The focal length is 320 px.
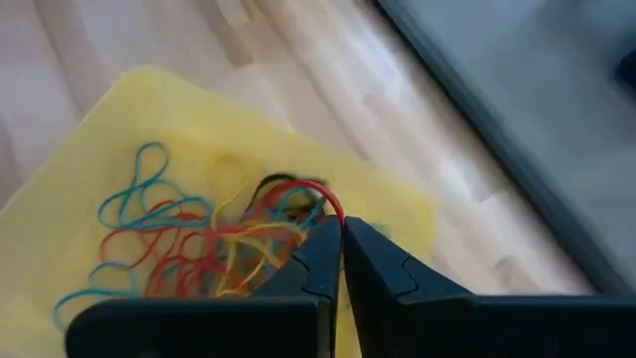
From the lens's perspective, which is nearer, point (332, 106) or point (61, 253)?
point (61, 253)

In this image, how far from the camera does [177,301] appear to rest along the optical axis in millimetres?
36

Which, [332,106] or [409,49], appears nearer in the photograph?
[332,106]

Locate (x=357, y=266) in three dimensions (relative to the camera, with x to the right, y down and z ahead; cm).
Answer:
(1.1, 2.3, 8.5)

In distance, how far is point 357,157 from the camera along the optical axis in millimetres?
330

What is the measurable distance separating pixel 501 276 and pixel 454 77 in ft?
0.756

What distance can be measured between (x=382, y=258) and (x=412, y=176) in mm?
276

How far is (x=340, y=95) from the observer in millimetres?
355

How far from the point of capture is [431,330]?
0.047m

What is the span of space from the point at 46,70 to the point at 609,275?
1.922ft

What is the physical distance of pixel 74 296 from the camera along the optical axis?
0.224 metres

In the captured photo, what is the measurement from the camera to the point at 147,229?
0.252 metres

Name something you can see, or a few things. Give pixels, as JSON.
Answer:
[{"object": "red rubber band", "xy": [318, 187]}]

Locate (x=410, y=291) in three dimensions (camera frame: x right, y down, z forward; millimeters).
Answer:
(18, 21, 60)

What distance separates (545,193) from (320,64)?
28.6 centimetres

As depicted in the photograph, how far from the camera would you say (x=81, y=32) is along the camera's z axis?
31.0cm

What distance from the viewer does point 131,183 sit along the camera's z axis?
0.263m

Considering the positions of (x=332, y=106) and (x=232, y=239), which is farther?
(x=332, y=106)
